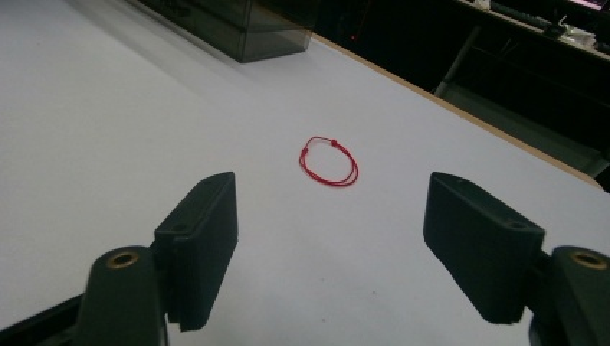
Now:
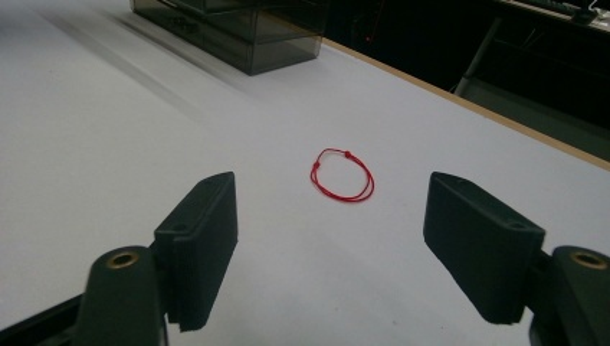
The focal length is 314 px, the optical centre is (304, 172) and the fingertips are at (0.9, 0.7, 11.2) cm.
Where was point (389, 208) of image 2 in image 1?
[373, 194]
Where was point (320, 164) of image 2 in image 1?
[308, 150]
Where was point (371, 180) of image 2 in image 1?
[356, 167]
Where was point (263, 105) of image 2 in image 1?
[254, 93]
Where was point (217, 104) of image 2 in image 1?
[210, 88]
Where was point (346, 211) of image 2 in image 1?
[332, 195]
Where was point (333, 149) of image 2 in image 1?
[320, 137]
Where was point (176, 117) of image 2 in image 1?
[169, 98]
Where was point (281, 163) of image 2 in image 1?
[271, 147]
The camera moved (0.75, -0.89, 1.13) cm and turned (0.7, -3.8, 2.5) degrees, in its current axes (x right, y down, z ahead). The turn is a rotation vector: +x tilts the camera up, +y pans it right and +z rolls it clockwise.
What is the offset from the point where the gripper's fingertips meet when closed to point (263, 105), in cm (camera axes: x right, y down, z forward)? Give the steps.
Same point in image 1: (254, 93)
Lens distortion: small
With the camera's turn undone = (254, 93) rotated by (-0.7, 3.8, -2.5) degrees = (272, 100)
Parallax in x = 272 - 263 = 9 px, too small to triangulate
Depth ≈ 30.2 cm
Right of the camera = (x - centre x) * depth / focal length = (263 - 304) * 30.2 / 314 = -3.9 cm
Down from the camera = (y - centre y) * depth / focal length = (105 - 172) * 30.2 / 314 = -6.4 cm
Offset = (right, down, depth) - fingertips = (-3.9, -6.4, 30.2) - (0.9, 0.7, 11.2) = (-4.8, -7.1, 19.0) cm
Between the fingers? no
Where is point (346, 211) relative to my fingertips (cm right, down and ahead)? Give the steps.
Same point in image 1: (332, 195)
Lens distortion: small
With the camera's turn undone = (332, 195) rotated by (-0.7, 3.8, -2.5) degrees = (354, 197)
Parallax in y = 197 - 211 = -14 px
Pixels from centre = 197 - 172 = 25 px
Depth = (focal length * move down - pixels from centre * move ahead) / parallax = (314 * (-0.89) - 25 * 1.13) / (-14) = (-279.46 - 28.25) / (-14) = -307.71 / (-14) = 22.0 cm
Right of the camera = (x - centre x) * depth / focal length = (346 - 304) * 22.0 / 314 = 2.9 cm
Down from the camera = (y - centre y) * depth / focal length = (211 - 172) * 22.0 / 314 = 2.7 cm
Offset = (right, down, depth) - fingertips = (2.9, 2.7, 22.0) - (0.9, 0.7, 11.2) = (2.0, 2.0, 10.8) cm
Between the fingers? no
